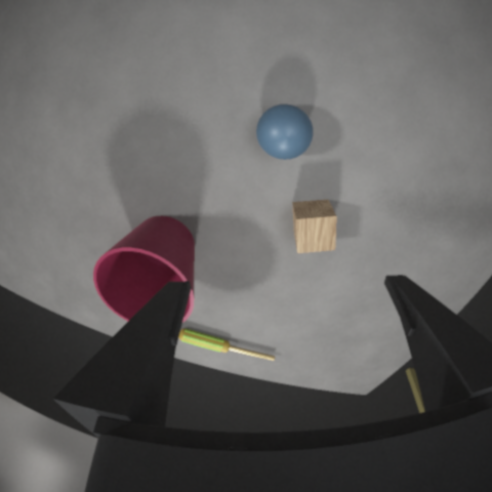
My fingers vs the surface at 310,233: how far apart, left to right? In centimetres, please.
2.9 right
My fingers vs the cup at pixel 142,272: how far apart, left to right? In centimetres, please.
13.4 left
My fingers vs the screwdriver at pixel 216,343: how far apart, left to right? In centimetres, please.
7.1 left
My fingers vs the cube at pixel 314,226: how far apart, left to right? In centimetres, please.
3.1 right
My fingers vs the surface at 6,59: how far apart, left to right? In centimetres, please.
26.8 left
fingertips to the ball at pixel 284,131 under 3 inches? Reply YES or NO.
NO
